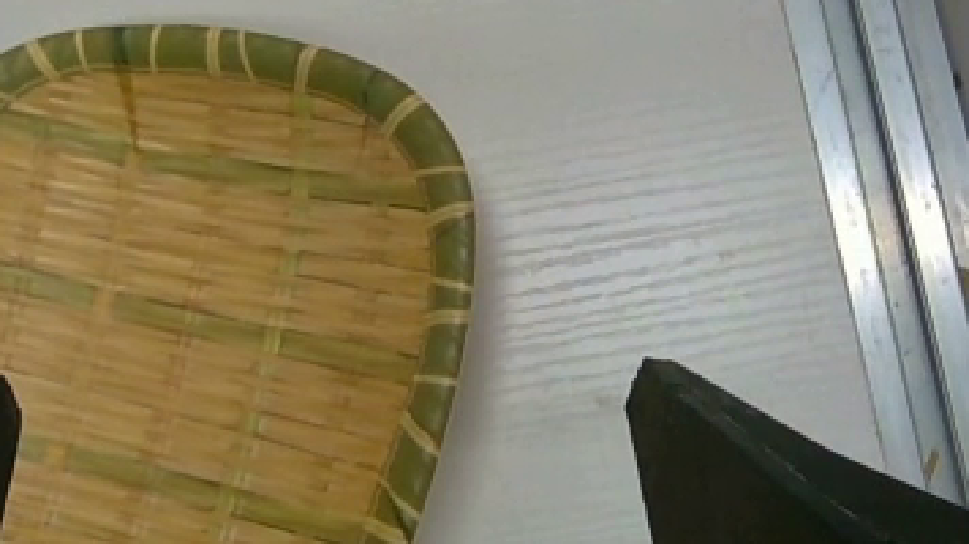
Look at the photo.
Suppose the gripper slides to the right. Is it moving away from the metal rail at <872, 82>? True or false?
false
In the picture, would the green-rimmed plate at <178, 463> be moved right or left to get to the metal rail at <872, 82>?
right
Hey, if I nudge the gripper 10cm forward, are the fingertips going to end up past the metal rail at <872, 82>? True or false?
false
